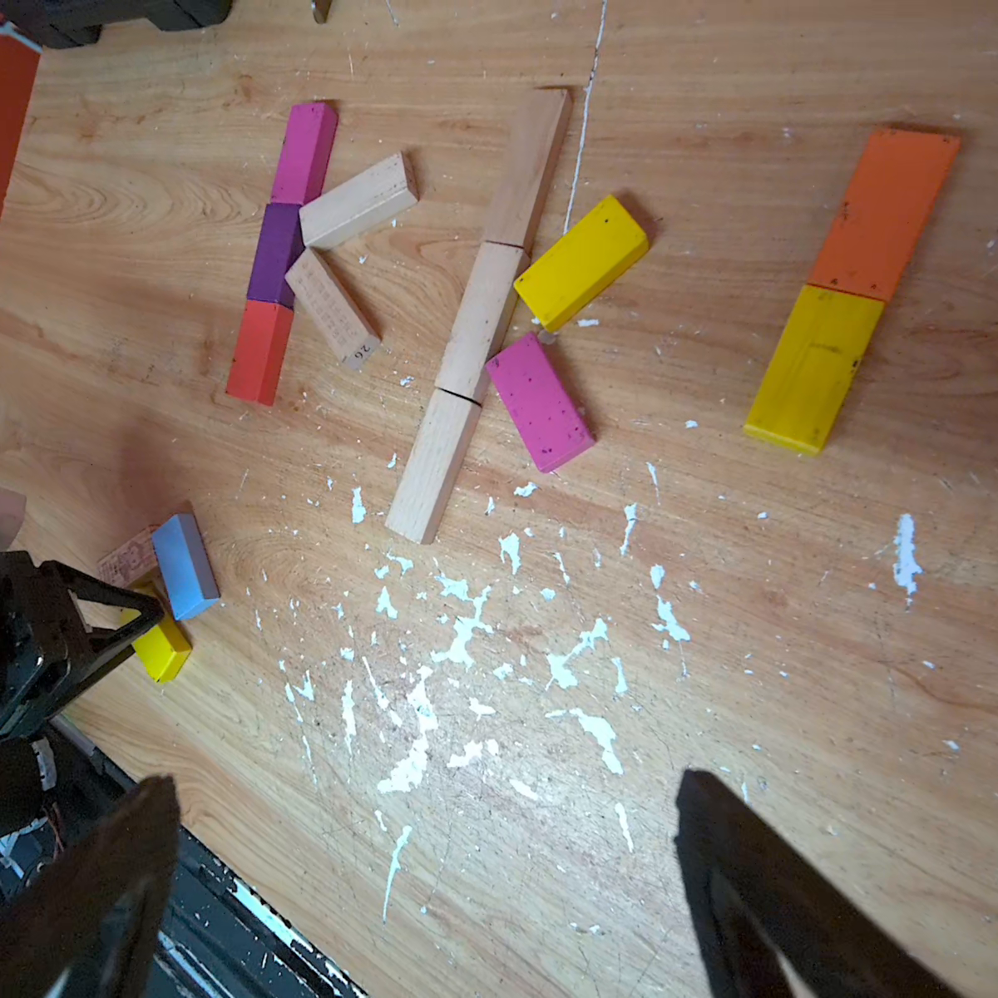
Sorting detections by x descending, would the orange block at (903, 168) come after or before an object sitting exactly at the image centre? Answer in JSON.
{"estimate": "before"}
Suppose a haze effect is added that grows stronger toward the top of the picture; which of the orange block at (903, 168) or the magenta block at (554, 431) looks hazier? Answer in JSON.
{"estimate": "the orange block"}
If each object's y is its pixel distance from the top edge of the image, which is farther from zero, the orange block at (903, 168) or the magenta block at (554, 431)? Answer in JSON.
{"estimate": "the magenta block"}
From the camera, which is not to the right of the other, the small yellow block at (604, 244) or the orange block at (903, 168)? Answer in JSON.
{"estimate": "the small yellow block"}
